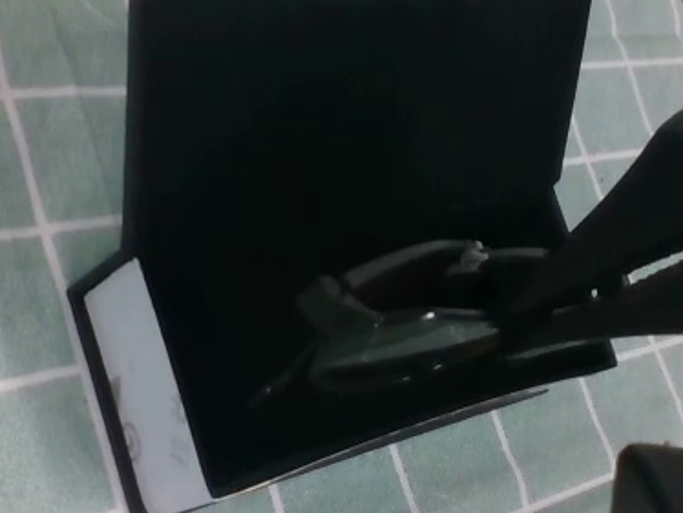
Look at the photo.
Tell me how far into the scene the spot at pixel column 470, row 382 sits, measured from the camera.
It's roughly 12.7 in from the lens.
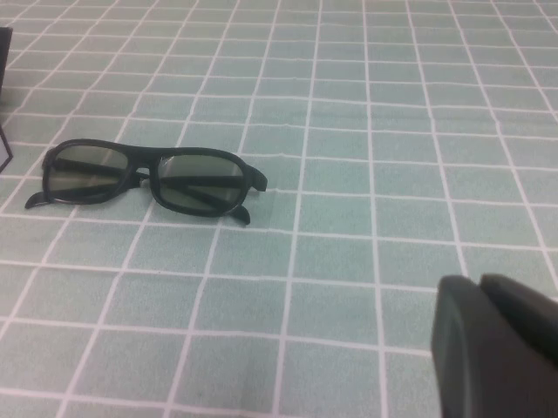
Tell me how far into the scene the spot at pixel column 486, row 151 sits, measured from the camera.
It's roughly 16.8 in from the lens.
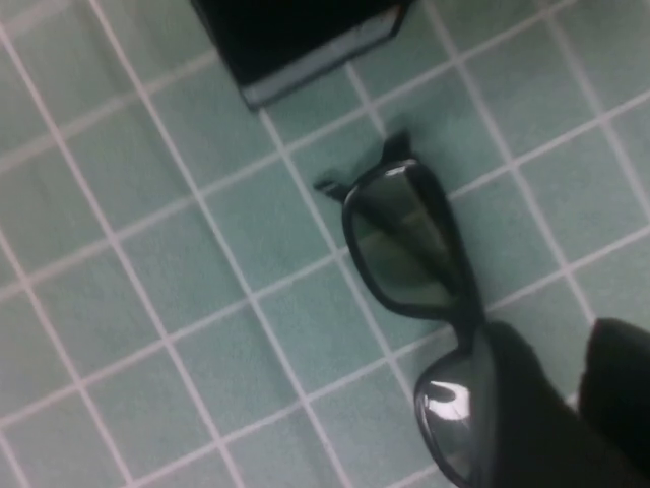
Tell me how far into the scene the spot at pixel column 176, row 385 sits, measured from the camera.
It's roughly 10.9 in from the lens.
